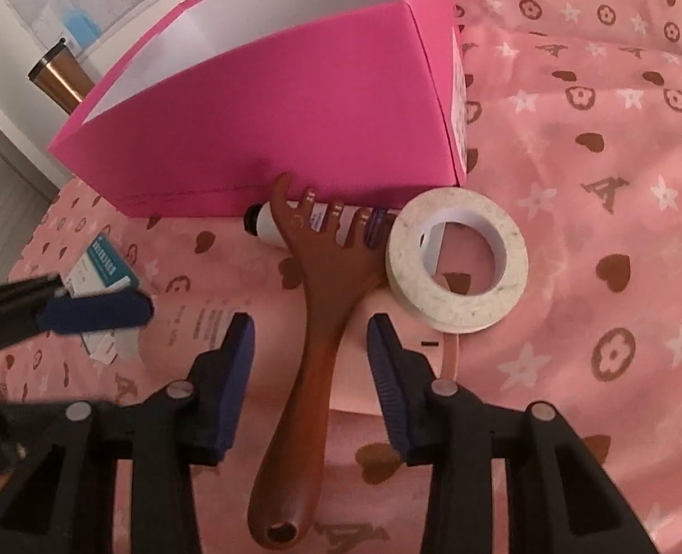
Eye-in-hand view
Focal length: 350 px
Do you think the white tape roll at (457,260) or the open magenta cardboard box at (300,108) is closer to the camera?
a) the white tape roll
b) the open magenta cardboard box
b)
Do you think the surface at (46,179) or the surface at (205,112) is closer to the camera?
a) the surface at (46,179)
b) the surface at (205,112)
b)
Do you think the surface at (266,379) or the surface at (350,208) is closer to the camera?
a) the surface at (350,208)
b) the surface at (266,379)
b)
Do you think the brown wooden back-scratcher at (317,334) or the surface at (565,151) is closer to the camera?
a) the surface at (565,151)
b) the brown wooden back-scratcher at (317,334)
b)
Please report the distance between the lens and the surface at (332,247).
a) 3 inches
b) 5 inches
b)
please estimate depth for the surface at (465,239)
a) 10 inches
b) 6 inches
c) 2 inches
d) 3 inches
b)
